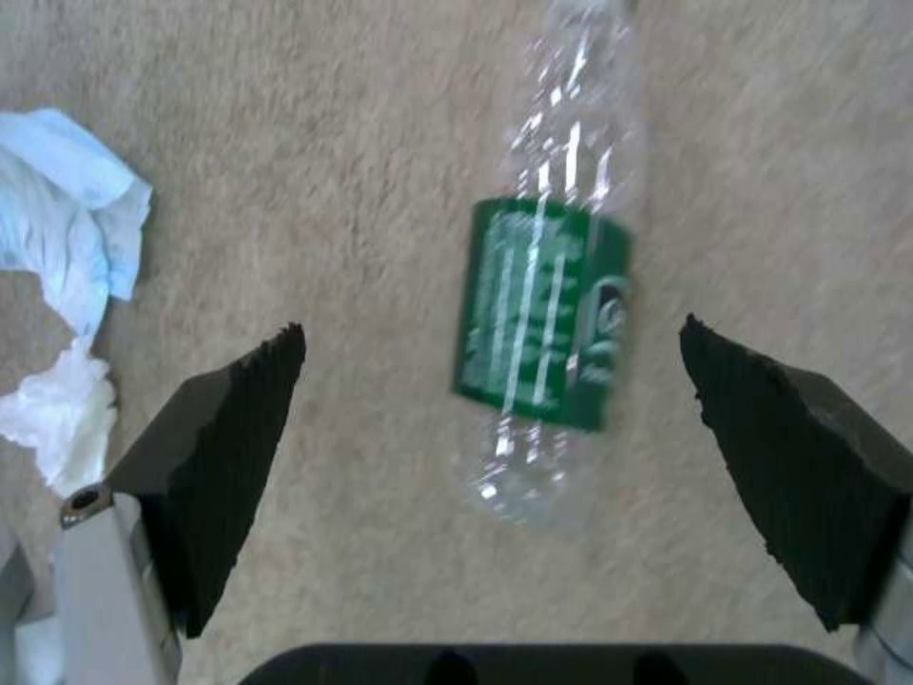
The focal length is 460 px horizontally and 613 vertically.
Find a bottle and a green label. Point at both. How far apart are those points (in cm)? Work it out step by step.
Bottle: at (550, 244), depth ≈ 15.1 cm
Green label: at (547, 277), depth ≈ 15.0 cm
Difference across the image ≈ 0.8 cm
Depth difference = 15.1 - 15.0 = 0.1 cm
Straight-line distance = sqrt(difference across the image^2 + depth difference^2) = sqrt(0.8^2 + 0.1^2) = 0.8 cm
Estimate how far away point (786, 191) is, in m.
0.175
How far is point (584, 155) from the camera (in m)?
0.160
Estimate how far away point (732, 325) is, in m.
0.181
